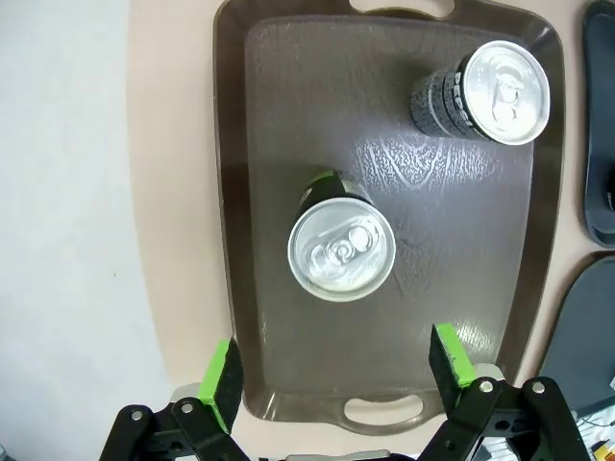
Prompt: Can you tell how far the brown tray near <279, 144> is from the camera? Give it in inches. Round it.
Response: Maybe 11 inches.

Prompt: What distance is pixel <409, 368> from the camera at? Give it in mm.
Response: Maybe 329 millimetres.

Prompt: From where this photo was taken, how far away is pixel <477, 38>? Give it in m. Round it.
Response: Around 0.23 metres.

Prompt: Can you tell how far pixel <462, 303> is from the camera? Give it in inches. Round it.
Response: Looks like 12 inches.

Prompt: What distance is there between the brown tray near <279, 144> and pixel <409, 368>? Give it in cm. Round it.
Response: ~25 centimetres

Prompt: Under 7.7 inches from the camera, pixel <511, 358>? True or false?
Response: False.

